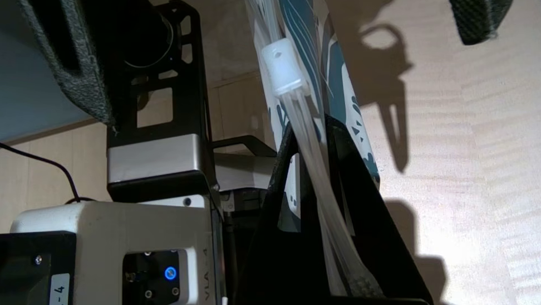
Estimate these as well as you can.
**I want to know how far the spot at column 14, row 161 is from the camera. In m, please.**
1.483 m

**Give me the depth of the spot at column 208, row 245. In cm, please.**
47.6 cm

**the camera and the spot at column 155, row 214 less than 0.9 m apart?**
yes

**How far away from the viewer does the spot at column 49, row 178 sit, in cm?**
140.5 cm

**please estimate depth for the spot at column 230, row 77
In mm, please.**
1251 mm

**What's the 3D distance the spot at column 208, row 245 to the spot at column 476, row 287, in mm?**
319 mm

